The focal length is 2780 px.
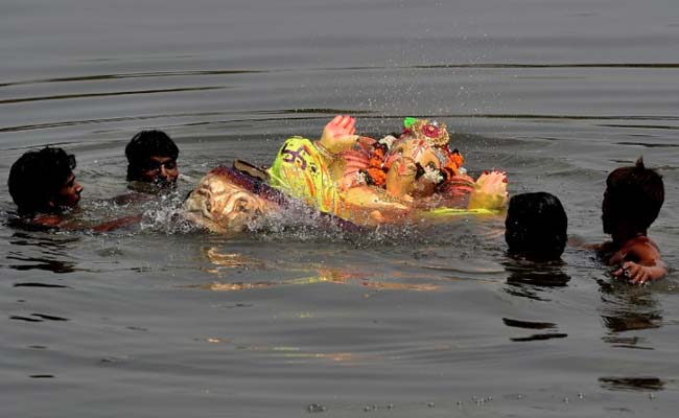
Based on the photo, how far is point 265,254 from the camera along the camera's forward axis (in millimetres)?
16766

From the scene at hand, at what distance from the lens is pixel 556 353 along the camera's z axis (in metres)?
13.3

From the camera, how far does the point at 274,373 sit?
1281 centimetres

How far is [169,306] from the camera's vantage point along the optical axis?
14.8m

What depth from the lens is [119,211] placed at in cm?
1939

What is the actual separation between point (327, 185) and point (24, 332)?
4.46 m

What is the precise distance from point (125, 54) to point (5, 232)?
11065 mm

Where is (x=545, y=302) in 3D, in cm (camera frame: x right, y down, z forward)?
(111, 50, 1493)

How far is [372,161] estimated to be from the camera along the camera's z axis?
64.5ft

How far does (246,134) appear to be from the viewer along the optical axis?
2434cm

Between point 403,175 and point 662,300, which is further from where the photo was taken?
point 403,175

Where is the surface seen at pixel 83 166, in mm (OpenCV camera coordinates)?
(-2072, -342, 22422)

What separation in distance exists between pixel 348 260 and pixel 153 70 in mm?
11972

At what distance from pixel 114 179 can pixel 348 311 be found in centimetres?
738

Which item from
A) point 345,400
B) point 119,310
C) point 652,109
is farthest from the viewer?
point 652,109

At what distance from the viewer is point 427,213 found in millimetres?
18281

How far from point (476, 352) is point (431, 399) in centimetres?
120

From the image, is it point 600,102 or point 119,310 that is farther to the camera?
point 600,102

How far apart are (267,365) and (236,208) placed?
4.15m

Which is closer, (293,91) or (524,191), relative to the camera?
(524,191)

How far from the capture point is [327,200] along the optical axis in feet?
59.6

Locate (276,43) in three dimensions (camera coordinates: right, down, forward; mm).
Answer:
(-673, -1762, 29531)

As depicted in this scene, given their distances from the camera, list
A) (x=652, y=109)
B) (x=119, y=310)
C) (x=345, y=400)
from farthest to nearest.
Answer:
(x=652, y=109)
(x=119, y=310)
(x=345, y=400)
